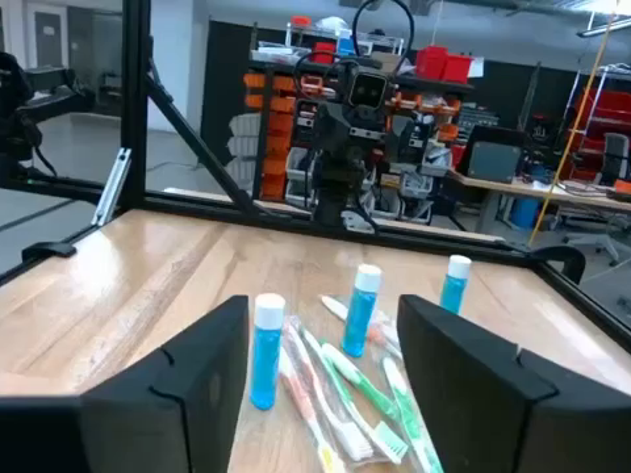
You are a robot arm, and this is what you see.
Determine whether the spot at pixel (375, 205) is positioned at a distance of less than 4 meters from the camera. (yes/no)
Yes.
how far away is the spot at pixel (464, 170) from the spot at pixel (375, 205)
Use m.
0.5
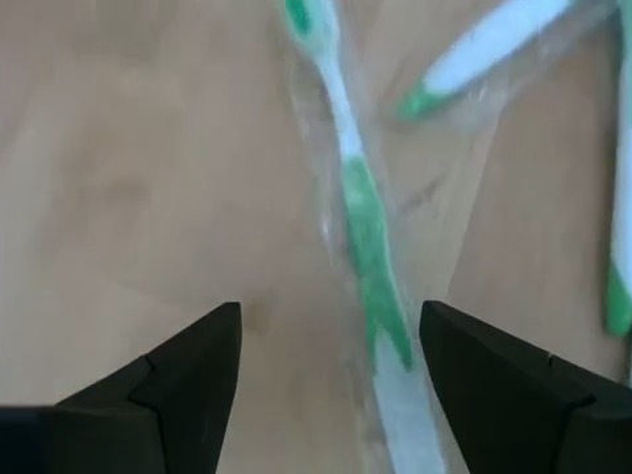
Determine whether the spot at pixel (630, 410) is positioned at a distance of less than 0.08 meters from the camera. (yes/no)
Yes.
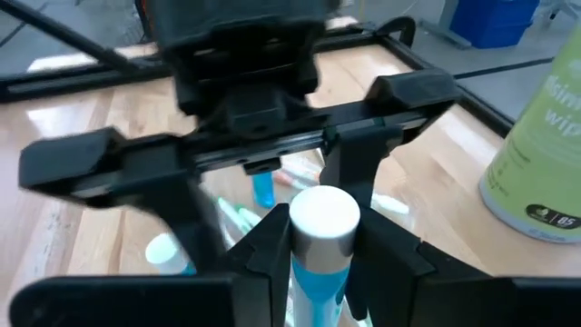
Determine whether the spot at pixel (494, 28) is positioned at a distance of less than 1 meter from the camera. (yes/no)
No.
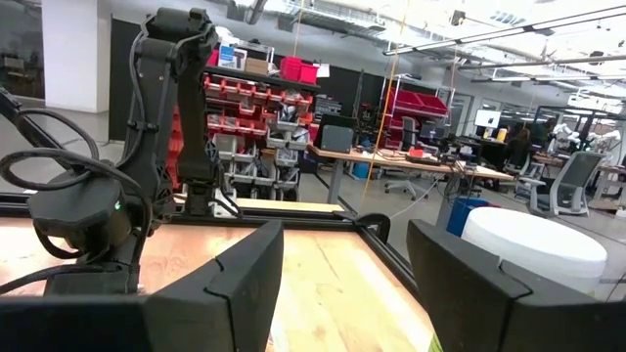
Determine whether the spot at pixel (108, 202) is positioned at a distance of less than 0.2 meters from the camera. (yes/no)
No.
